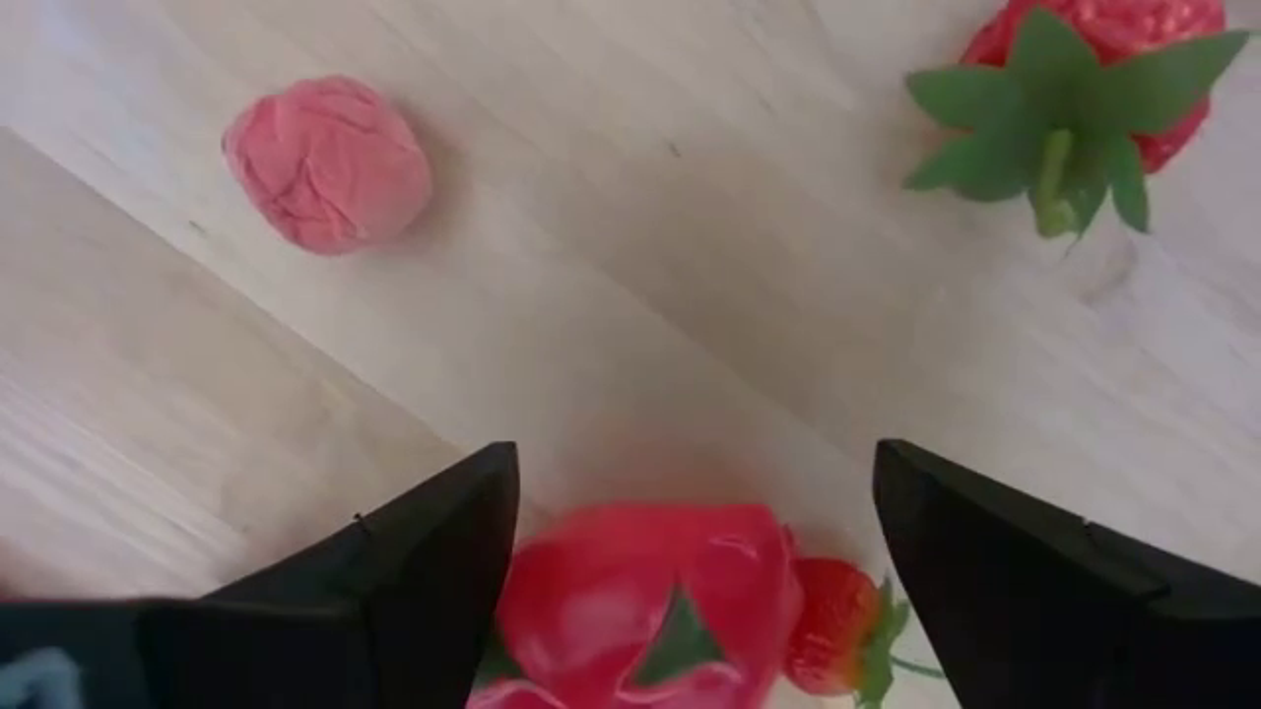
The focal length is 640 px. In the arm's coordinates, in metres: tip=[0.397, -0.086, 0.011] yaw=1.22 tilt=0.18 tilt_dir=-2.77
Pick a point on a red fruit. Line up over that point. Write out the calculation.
Red fruit: at (651, 603)
Spot straight below the gripper: (695, 467)
Error right in the picture ~ -0.005 m
Error up in the picture ~ -0.010 m
Picture right, in the arm's axes = (cos(yaw), sin(yaw)) = (cos(1.22), sin(1.22)) = (0.344, 0.939)
Picture up, in the arm's axes = (-sin(yaw), cos(yaw)) = (-0.939, 0.344)
Move = error right * picture right + error up * picture up = -0.005 * (0.344, 0.939) + (-0.010) * (-0.939, 0.344) = (0.008, -0.008) m
New position = tip + move = (0.397, -0.086) + (0.008, -0.008) = (0.405, -0.094) m
Length of the move = sqrt(0.008**2 + (-0.008)**2) = 0.011 m
Lined up already (within 0.02 m)? 0.011 < 0.02, so yes
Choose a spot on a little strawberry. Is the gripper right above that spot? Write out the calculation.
Little strawberry: at (838, 621)
Spot straight below the gripper: (695, 467)
Error right in the picture ~ 0.027 m
Error up in the picture ~ -0.031 m
Picture right, in the arm's axes = (cos(yaw), sin(yaw)) = (cos(1.22), sin(1.22)) = (0.344, 0.939)
Picture up, in the arm's axes = (-sin(yaw), cos(yaw)) = (-0.939, 0.344)
Move = error right * picture right + error up * picture up = 0.027 * (0.344, 0.939) + (-0.031) * (-0.939, 0.344) = (0.038, 0.015) m
New position = tip + move = (0.397, -0.086) + (0.038, 0.015) = (0.435, -0.071) m
Length of the move = sqrt(0.038**2 + 0.015**2) = 0.041 m
Lined up (within 0.02 m)? 0.041 >= 0.02, so no
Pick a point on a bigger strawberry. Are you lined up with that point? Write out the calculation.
Bigger strawberry: at (1076, 79)
Spot straight below the gripper: (695, 467)
Error right in the picture ~ 0.048 m
Error up in the picture ~ 0.059 m
Picture right, in the arm's axes = (cos(yaw), sin(yaw)) = (cos(1.22), sin(1.22)) = (0.344, 0.939)
Picture up, in the arm's axes = (-sin(yaw), cos(yaw)) = (-0.939, 0.344)
Move = error right * picture right + error up * picture up = 0.048 * (0.344, 0.939) + 0.059 * (-0.939, 0.344) = (-0.039, 0.065) m
New position = tip + move = (0.397, -0.086) + (-0.039, 0.065) = (0.358, -0.021) m
Length of the move = sqrt((-0.039)**2 + 0.065**2) = 0.076 m
Lined up (within 0.02 m)? 0.076 >= 0.02, so no
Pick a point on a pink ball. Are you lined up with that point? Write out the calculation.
Pink ball: at (330, 162)
Spot straight below the gripper: (695, 467)
Error right in the picture ~ -0.055 m
Error up in the picture ~ 0.049 m
Picture right, in the arm's axes = (cos(yaw), sin(yaw)) = (cos(1.22), sin(1.22)) = (0.344, 0.939)
Picture up, in the arm's axes = (-sin(yaw), cos(yaw)) = (-0.939, 0.344)
Move = error right * picture right + error up * picture up = -0.055 * (0.344, 0.939) + 0.049 * (-0.939, 0.344) = (-0.065, -0.035) m
New position = tip + move = (0.397, -0.086) + (-0.065, -0.035) = (0.332, -0.121) m
Length of the move = sqrt((-0.065)**2 + (-0.035)**2) = 0.074 m
Lined up (within 0.02 m)? 0.074 >= 0.02, so no
